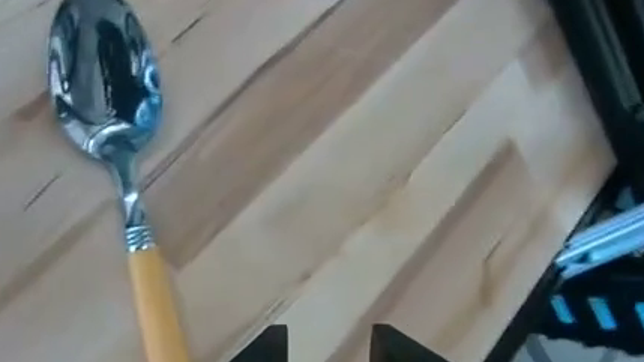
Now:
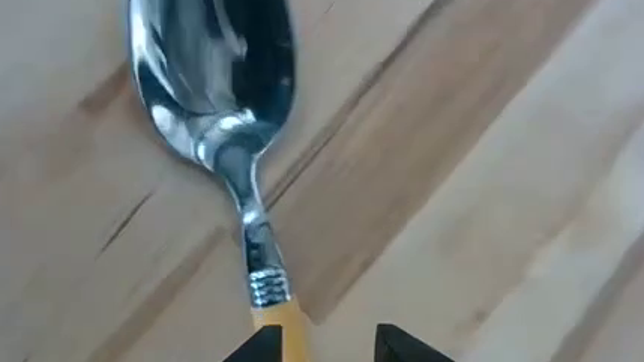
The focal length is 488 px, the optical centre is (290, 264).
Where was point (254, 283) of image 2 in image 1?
[128, 235]
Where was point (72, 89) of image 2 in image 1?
[10, 103]
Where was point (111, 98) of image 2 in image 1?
[36, 110]
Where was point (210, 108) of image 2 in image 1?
[100, 120]
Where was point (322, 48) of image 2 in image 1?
[184, 86]
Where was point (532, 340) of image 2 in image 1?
[348, 298]
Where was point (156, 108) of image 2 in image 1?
[66, 118]
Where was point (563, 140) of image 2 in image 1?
[368, 157]
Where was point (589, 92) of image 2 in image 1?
[388, 125]
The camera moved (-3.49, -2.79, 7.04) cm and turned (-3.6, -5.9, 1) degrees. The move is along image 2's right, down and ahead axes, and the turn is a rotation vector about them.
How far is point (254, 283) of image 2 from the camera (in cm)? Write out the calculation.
Match in image 1: (128, 235)
Lens distortion: small
Corrected for the turn = (128, 235) rotated by (3.6, 5.9, -1) degrees = (181, 208)
Shift in y = 208 − 283 = -75 px
Pixels from centre = 208 − 264 = -56 px
Depth = (focal length × move down − pixels from centre × move ahead) ÷ shift = (488 × (-2.79) − (-56) × 7.04) ÷ (-75) = (-1361.52 − (-394.24)) ÷ (-75) = -967.28 ÷ (-75) = 12.9 cm
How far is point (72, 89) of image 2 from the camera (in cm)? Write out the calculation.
Match in image 1: (10, 103)
Lens distortion: small
Corrected for the turn = (10, 103) rotated by (3.6, 5.9, -1) degrees = (65, 82)
Shift in x = 65 − 72 = -7 px, too small to triangulate
Depth by eye ≈ 11.4 cm
